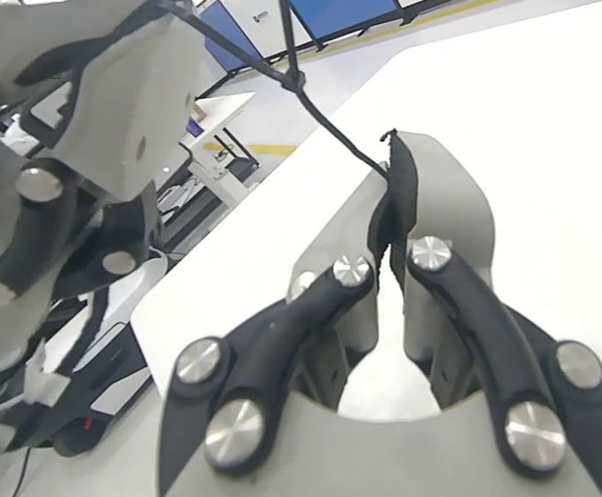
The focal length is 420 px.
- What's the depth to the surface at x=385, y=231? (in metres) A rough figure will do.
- 0.11 metres
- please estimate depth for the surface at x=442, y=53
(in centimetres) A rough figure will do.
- 51 centimetres
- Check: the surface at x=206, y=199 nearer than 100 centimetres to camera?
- No
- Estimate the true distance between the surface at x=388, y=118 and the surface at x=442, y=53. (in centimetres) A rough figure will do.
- 16 centimetres
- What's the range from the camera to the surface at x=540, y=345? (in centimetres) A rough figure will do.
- 7 centimetres
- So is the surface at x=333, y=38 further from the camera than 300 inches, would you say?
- No
